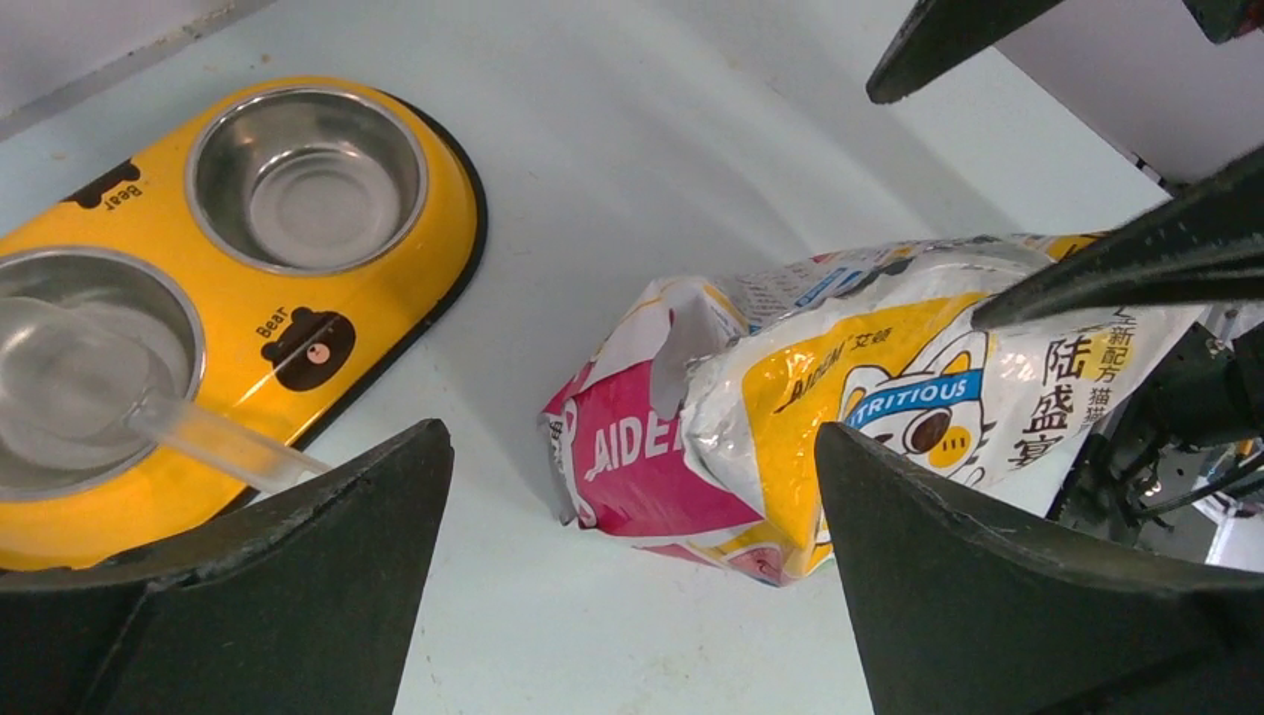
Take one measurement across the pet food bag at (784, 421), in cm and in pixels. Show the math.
Real size ≈ 31.0 cm
Edges: (554, 458), (1154, 364)
Size in pixels = √((1154 − 554)² + (458 − 364)²) = 607 px
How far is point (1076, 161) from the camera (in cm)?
63.1
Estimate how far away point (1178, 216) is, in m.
0.131
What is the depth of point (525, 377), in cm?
43.6
